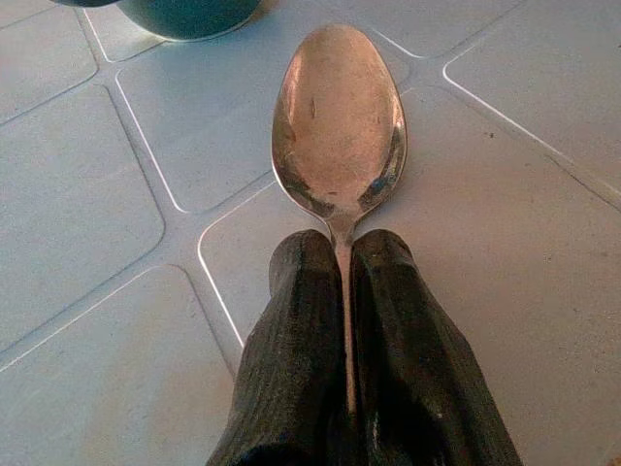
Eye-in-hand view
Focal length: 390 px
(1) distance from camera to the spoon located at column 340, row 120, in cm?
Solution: ~12.4 cm
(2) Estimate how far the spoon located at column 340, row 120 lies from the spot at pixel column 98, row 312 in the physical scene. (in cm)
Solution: ~9.0 cm
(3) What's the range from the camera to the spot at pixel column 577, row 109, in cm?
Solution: ~12.8 cm
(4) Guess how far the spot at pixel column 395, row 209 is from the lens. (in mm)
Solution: ~116 mm
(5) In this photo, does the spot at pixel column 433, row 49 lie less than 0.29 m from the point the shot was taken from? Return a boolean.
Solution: true
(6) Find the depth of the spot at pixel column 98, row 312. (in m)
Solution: ~0.108 m
